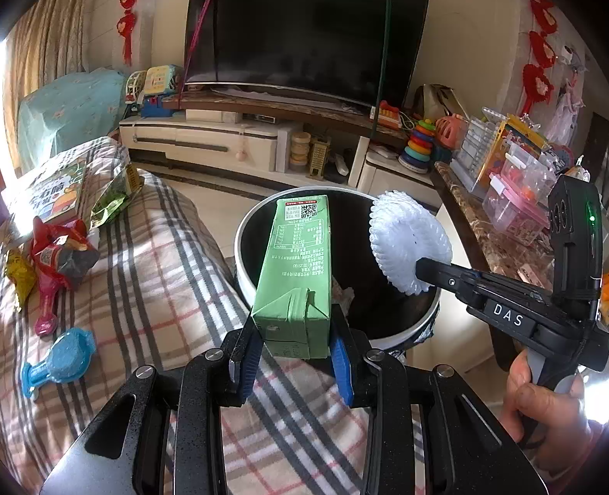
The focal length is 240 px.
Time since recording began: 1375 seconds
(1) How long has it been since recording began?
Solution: 1375 seconds
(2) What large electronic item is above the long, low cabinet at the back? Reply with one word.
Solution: Television
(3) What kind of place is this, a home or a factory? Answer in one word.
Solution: Home
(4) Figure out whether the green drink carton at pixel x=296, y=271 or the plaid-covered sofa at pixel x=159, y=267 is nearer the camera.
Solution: The green drink carton.
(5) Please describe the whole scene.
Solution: A gripper holds a green carton over a round, open bin, while a hand on the right holds a second gripper with a white, ridged round object. On the left, a checked cloth has toys and shiny balloons lying on it. Behind them are a large dark screen, a low white cabinet and a cluttered counter with red hanging decorations nearby.
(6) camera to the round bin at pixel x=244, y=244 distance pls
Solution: ~8.1 inches.
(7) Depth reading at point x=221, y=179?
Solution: ~47.1 inches.
